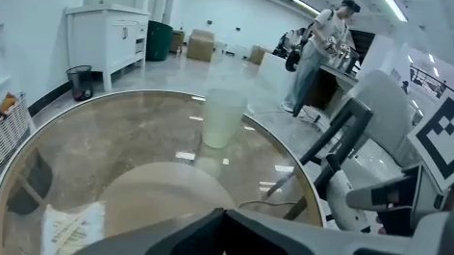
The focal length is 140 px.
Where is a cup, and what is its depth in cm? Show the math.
Position in the image: (223, 116)
Opposite edges: (203, 116), (241, 122)
Size in the image = sqrt((241 - 203)^2 + (122 - 116)^2) = 38 px
Actual size ≈ 6.9 cm
Distance = focal length * actual size / size in the image = 140 * 6.9 / 38 = 25.4 cm
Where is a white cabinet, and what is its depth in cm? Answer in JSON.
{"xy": [105, 40], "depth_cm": 88.5}
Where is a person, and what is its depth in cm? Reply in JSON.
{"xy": [322, 55], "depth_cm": 136.1}
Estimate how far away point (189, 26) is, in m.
4.469
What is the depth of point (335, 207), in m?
0.268
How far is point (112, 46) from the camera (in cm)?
100.2
